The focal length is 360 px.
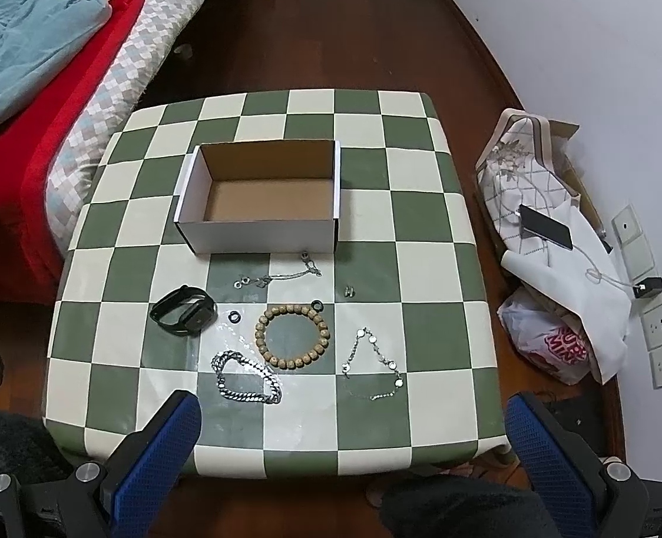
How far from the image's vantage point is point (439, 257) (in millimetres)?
438

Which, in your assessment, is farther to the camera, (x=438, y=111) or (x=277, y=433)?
(x=438, y=111)

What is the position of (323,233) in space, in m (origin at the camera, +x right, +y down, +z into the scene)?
(-0.009, -0.039, 0.400)

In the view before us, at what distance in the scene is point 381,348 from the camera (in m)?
0.387

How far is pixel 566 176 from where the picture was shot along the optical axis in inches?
33.96

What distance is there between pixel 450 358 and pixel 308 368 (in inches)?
6.23

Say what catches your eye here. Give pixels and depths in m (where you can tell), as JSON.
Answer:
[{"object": "phone", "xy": [546, 226], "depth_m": 0.751}, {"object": "open cardboard box", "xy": [262, 237], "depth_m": 0.407}, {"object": "wooden bead bracelet", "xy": [291, 337]}, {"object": "bed", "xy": [32, 125]}, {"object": "black fitness band", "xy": [184, 309]}, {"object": "chunky silver chain bracelet", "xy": [247, 378]}]

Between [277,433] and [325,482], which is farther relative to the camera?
[325,482]

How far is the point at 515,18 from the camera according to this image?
3.468 ft

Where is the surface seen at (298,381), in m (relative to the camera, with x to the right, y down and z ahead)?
(-0.035, 0.119, 0.371)

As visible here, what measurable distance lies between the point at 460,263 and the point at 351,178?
187mm

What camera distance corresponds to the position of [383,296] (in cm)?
41.4

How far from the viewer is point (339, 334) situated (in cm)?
39.4

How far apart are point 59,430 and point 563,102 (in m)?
1.424

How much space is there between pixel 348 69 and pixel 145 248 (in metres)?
1.235

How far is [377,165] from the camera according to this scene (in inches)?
19.78

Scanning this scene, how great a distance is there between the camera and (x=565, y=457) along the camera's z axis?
0.211ft

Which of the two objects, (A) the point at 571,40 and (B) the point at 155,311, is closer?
(B) the point at 155,311
